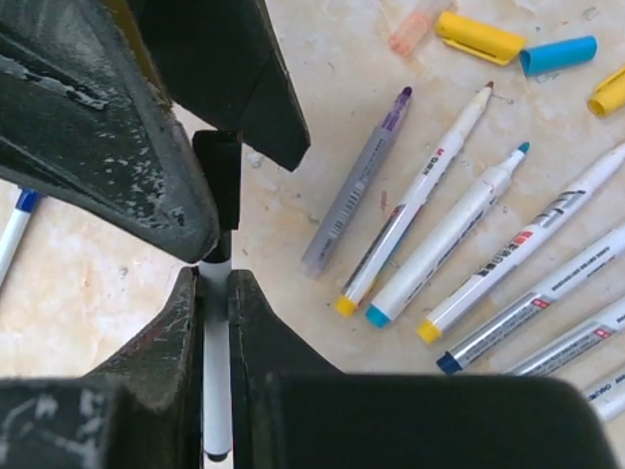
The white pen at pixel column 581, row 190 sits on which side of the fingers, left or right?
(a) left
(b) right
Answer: b
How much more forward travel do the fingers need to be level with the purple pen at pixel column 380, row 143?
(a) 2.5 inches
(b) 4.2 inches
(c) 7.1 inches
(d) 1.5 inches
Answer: b
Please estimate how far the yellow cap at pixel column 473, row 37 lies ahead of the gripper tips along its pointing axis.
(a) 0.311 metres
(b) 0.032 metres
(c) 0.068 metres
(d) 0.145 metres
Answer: d
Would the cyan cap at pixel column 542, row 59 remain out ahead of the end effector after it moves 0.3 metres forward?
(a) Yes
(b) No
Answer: b
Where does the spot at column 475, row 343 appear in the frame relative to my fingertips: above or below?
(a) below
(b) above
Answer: a
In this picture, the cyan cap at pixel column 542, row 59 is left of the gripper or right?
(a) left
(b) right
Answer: b
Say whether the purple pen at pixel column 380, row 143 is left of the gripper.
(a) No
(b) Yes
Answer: a
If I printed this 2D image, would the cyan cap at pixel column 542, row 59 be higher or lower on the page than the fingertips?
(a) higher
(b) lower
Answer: a
